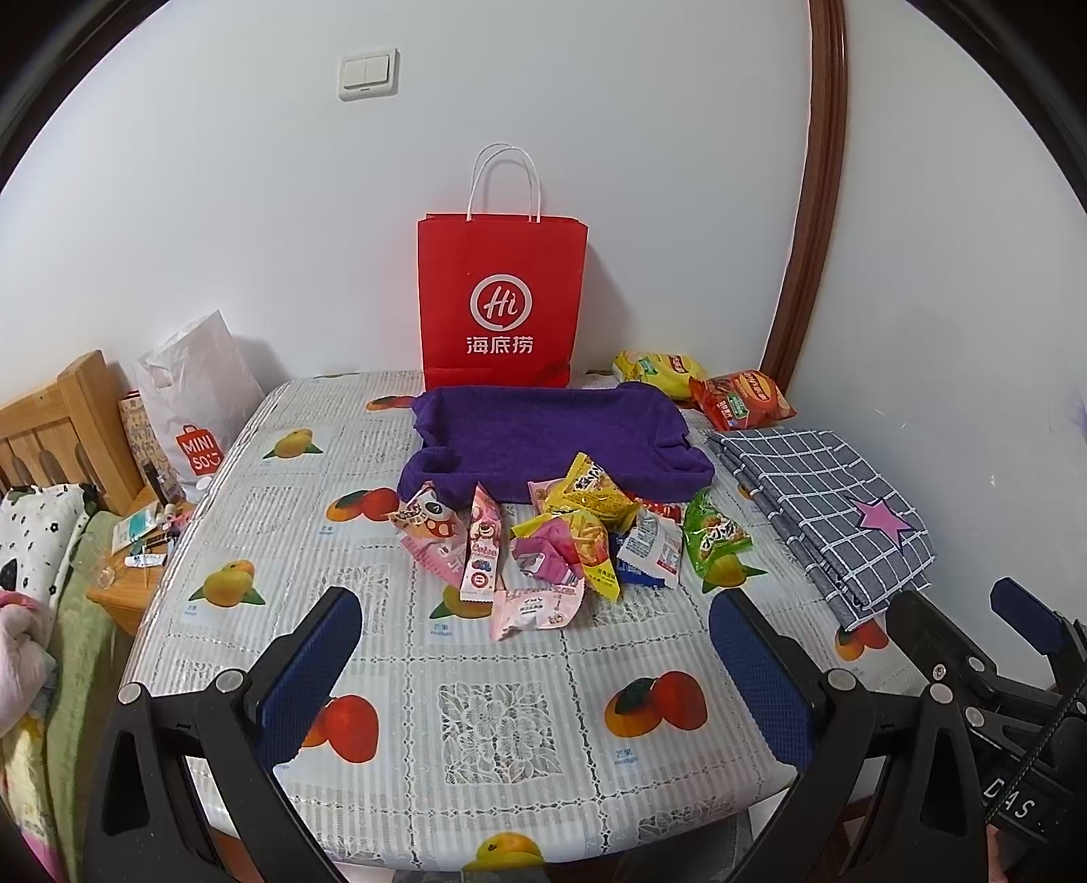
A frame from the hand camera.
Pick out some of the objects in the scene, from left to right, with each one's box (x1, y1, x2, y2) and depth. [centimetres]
- white plastic bag: [134, 311, 264, 500]; 47.6 cm
- pink snack package: [389, 481, 467, 585]; 33.6 cm
- purple towel: [397, 382, 713, 509]; 53.3 cm
- red paper bag: [418, 143, 588, 389]; 53.0 cm
- pink snack package: [459, 483, 502, 602]; 34.5 cm
- pink snack package: [490, 532, 585, 641]; 31.7 cm
- yellow snack package: [512, 509, 620, 602]; 33.8 cm
- pink snack package: [526, 518, 583, 575]; 33.4 cm
- pink snack package: [527, 477, 565, 516]; 40.7 cm
- yellow snack package: [543, 452, 639, 533]; 38.3 cm
- yellow snack package: [613, 350, 706, 401]; 66.5 cm
- green snack package: [683, 488, 752, 579]; 38.0 cm
- red chip bag: [689, 370, 796, 431]; 60.6 cm
- gray plaid cloth: [708, 428, 934, 630]; 38.1 cm

